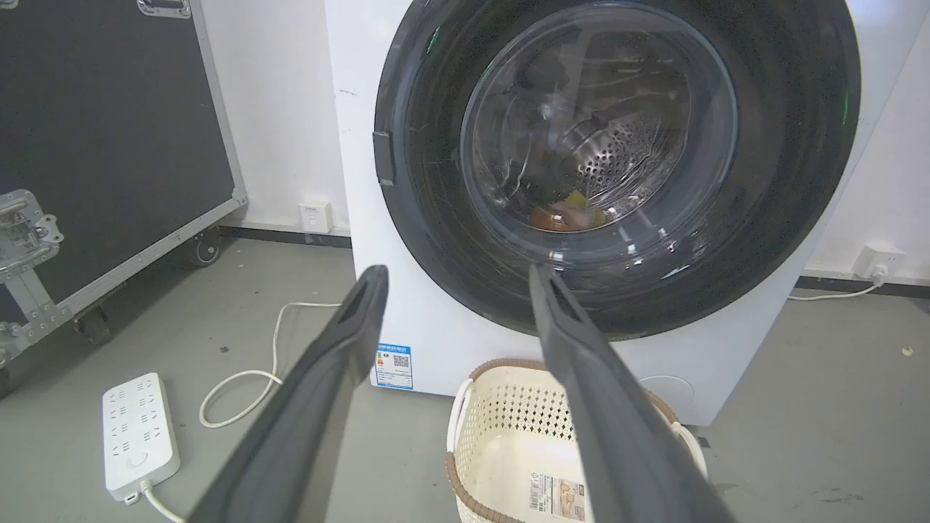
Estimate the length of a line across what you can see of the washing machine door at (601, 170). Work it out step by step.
Real size: about 48.9 cm
Endpoints: (378, 170), (843, 170)
Apparent size = 843 - 378 = 465 px
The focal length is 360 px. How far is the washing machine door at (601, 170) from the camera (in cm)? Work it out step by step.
Depth = focal length * real size / apparent size = 360 * 48.9 / 465 = 37.9 cm
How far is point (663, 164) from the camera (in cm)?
43.0
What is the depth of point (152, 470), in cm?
52.4
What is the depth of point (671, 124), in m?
0.406
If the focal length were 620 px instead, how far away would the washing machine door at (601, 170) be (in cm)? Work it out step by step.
Depth = focal length * real size / apparent size = 620 * 48.9 / 465 = 65.2 cm
